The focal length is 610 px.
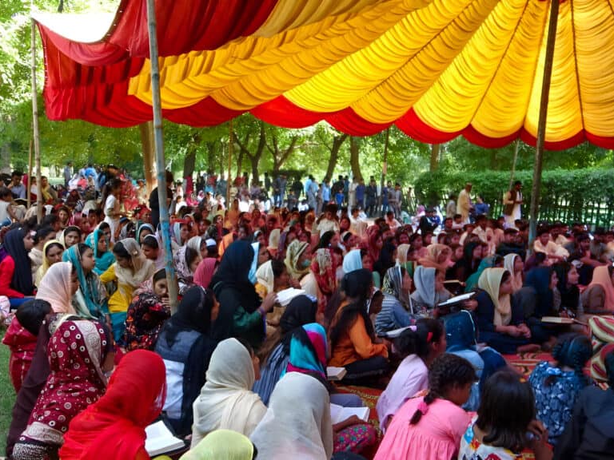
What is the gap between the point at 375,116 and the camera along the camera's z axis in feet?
37.3

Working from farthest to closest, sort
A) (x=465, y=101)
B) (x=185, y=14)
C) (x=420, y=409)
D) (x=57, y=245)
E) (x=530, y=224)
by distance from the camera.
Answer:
(x=465, y=101), (x=530, y=224), (x=57, y=245), (x=185, y=14), (x=420, y=409)

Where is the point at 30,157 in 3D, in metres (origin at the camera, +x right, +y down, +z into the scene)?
(-4.17, -1.09, 9.00)

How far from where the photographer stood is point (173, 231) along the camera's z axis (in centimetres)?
889

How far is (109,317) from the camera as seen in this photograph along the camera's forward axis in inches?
223

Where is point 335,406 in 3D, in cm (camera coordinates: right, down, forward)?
(18, 116, 404)

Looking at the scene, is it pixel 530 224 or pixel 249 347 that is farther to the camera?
pixel 530 224

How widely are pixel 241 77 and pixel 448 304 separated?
4.83 metres

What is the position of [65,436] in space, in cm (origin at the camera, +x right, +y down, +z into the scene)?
(-104, 89, 258)

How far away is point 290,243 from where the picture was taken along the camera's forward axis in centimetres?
742

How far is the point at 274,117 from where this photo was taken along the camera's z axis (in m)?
11.3

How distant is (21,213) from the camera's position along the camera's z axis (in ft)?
32.7

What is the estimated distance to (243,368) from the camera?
9.69ft

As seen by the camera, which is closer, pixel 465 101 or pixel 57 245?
pixel 57 245

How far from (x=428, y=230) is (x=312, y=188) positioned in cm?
1291

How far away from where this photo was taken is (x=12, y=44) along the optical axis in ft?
34.3

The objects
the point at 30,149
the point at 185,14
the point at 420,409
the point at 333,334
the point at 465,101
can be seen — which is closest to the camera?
the point at 420,409

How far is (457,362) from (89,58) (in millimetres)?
3848

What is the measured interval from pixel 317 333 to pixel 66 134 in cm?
1194

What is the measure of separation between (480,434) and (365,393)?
2431 millimetres

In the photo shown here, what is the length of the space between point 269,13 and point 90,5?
10.8 meters

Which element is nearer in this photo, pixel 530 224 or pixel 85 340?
pixel 85 340

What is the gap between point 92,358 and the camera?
3192 mm
